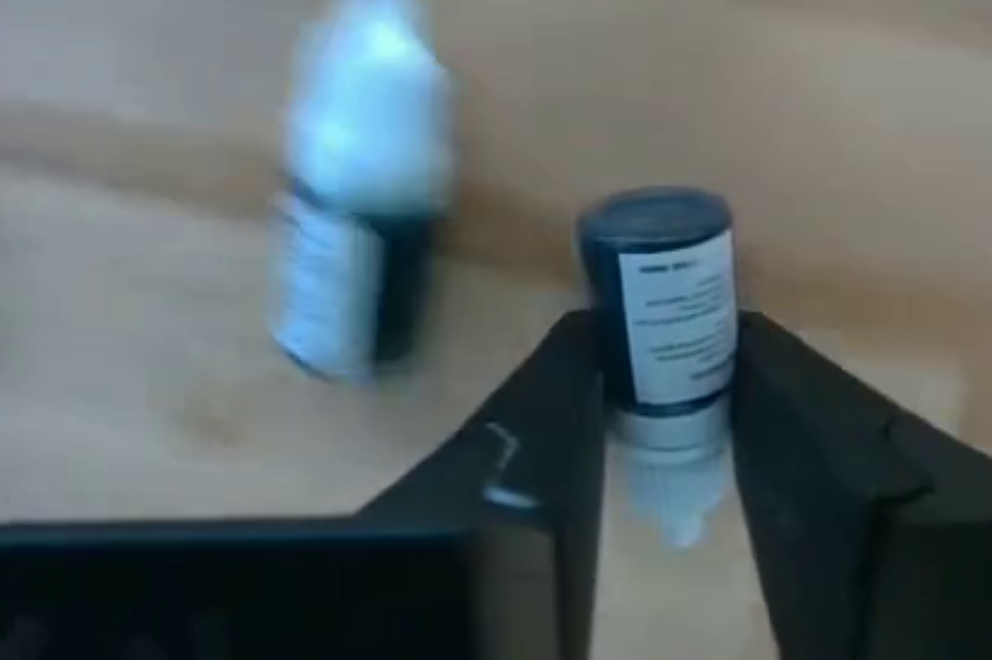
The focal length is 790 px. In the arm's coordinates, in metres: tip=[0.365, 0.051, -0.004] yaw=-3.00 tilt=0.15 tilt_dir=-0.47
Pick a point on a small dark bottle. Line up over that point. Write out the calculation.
Small dark bottle: at (659, 327)
Where the gripper would land: (681, 358)
Offset right in the picture: about -0.002 m
Offset up in the picture: about 0.011 m
Picture right, in the arm's axes = (cos(yaw), sin(yaw)) = (cos(-3.00), sin(-3.00)) = (-0.990, -0.141)
Picture up, in the arm's axes = (-sin(yaw), cos(yaw)) = (0.141, -0.990)
Move = offset right * picture right + offset up * picture up = -0.002 * (-0.990, -0.141) + 0.011 * (0.141, -0.990) = (0.004, -0.011) m
New position = tip + move = (0.365, 0.051) + (0.004, -0.011) = (0.369, 0.040) m
Distance to move = sqrt(0.004^2 + (-0.011)^2) = 0.012 m
Lined up to begin with (within 0.02 m)? 0.012 < 0.02, so yes
